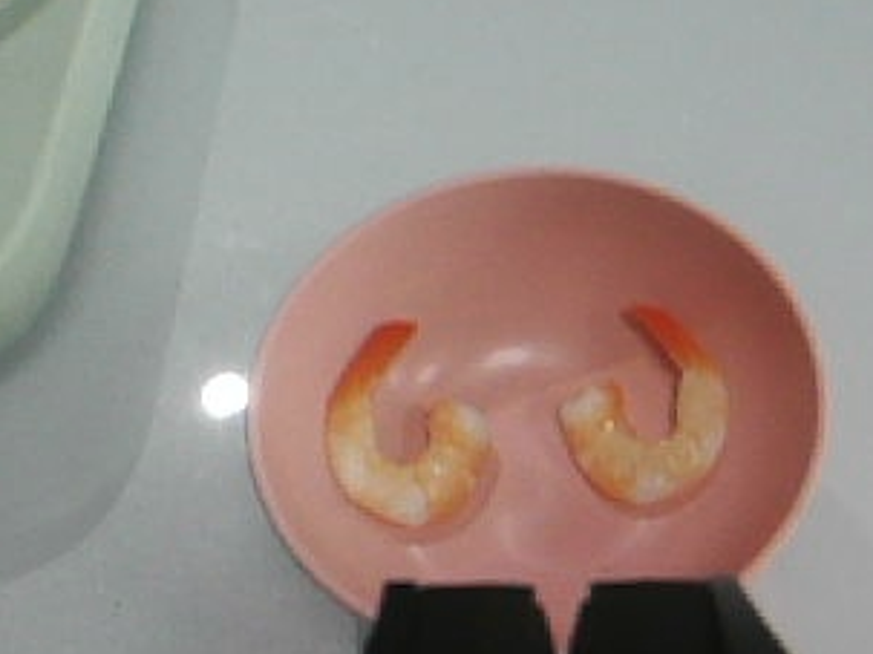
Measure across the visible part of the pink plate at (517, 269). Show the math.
Real span ≈ 13.4 cm
Edge pixels: (270, 508), (791, 299)
Apparent span = √((791 − 270)² + (508 − 299)²) = 561 px
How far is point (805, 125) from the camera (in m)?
0.454
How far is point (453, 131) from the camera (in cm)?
45.7
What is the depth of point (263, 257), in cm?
43.0
